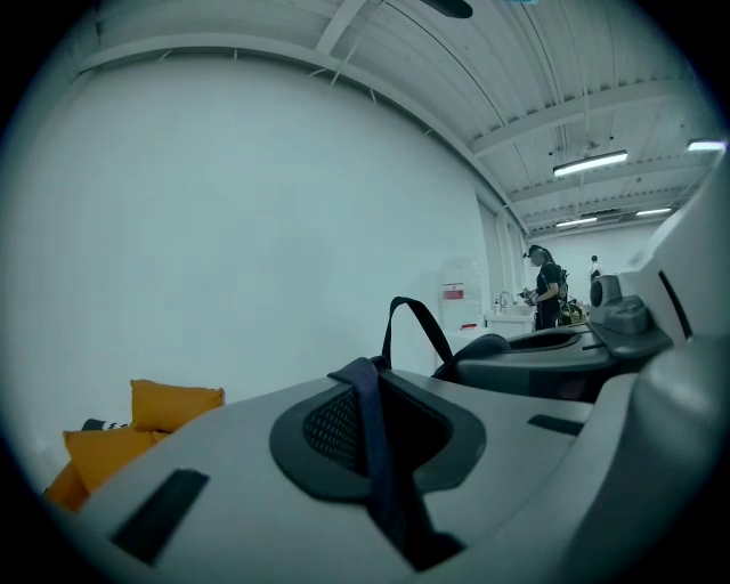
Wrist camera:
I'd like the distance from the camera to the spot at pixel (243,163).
54.2 cm.
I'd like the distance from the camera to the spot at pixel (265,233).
60.1 cm.
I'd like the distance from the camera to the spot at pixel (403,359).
94.5 cm.
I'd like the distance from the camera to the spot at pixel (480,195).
219.3 cm.
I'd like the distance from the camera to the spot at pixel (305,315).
67.0 cm.
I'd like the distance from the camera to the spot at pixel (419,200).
114.7 cm.
